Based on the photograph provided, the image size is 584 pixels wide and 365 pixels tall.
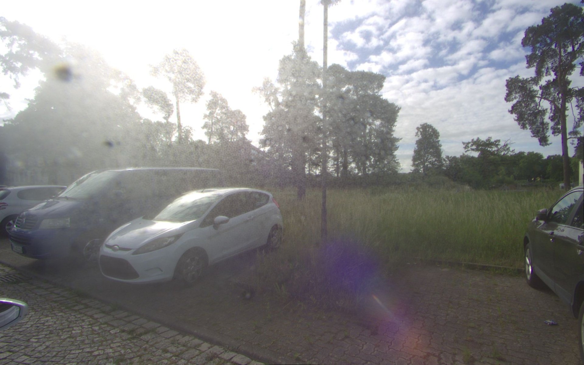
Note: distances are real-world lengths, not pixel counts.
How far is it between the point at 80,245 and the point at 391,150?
44.4 m

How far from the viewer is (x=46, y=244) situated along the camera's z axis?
5.22m

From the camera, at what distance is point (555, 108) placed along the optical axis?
36084mm

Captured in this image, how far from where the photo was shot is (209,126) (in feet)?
219

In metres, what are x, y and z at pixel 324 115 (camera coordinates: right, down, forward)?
(0.59, -1.30, 5.53)

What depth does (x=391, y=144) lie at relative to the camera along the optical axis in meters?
46.5

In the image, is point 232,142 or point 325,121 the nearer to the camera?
point 325,121

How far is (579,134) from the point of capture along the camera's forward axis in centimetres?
3411

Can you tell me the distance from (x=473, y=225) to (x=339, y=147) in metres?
43.0

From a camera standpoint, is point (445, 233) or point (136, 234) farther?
point (445, 233)

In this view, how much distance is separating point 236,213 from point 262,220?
574 millimetres

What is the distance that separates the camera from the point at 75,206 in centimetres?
556

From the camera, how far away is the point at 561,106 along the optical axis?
35.6 metres

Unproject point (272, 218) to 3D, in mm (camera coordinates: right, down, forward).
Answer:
(-453, 657, 6754)

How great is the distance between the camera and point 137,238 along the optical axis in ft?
14.8

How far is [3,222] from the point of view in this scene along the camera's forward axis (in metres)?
8.70

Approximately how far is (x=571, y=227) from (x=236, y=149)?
60082mm

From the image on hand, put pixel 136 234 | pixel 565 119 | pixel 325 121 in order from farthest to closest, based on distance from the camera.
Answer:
pixel 565 119
pixel 325 121
pixel 136 234

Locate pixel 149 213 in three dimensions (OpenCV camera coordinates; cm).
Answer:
(-274, 47, 571)

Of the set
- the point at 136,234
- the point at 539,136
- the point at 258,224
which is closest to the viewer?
the point at 136,234

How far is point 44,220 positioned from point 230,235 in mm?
3346

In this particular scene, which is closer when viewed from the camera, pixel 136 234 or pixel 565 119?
pixel 136 234

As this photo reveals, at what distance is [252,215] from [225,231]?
864 millimetres
